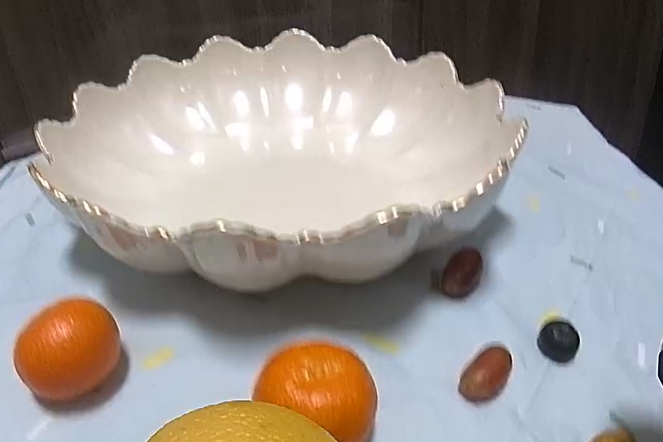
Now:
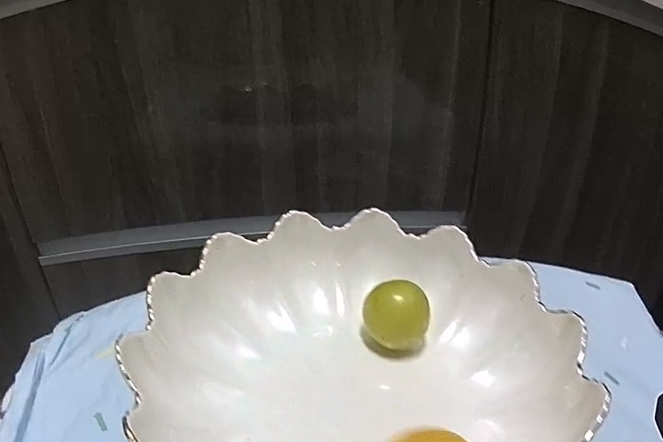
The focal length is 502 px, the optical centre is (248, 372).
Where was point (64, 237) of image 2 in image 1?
[24, 127]
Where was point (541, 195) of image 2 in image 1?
[491, 62]
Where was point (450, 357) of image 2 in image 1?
[374, 144]
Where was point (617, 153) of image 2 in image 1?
[566, 23]
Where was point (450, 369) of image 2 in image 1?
[375, 154]
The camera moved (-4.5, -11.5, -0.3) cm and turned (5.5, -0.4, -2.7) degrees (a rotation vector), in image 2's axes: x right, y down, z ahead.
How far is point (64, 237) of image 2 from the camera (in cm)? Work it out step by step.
Same point in image 1: (24, 127)
Lens distortion: too large to triangulate
Depth ~ 61.8 cm
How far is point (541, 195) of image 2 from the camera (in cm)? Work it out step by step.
Same point in image 1: (491, 62)
Lens distortion: too large to triangulate
Depth ~ 57.4 cm
